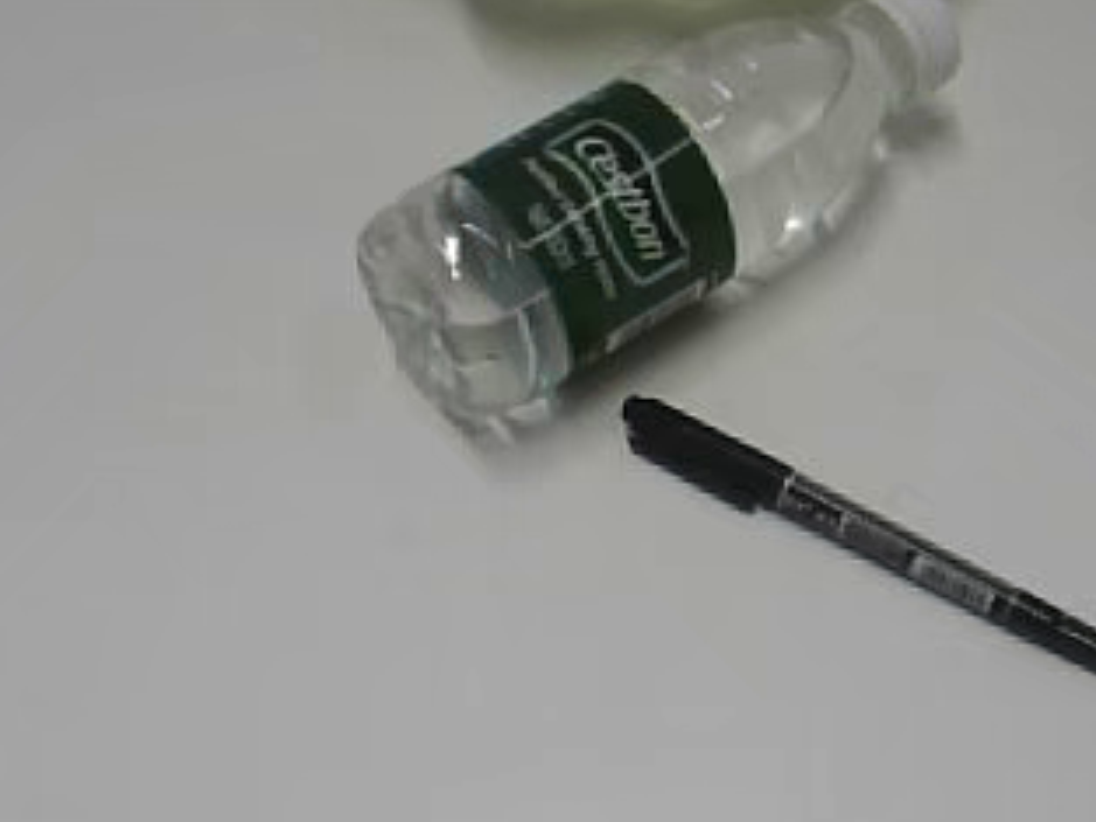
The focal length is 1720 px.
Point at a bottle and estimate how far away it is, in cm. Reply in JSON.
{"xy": [723, 159], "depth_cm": 43.3}
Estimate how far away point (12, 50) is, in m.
0.528
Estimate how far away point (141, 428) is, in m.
0.446
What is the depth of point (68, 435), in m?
0.445
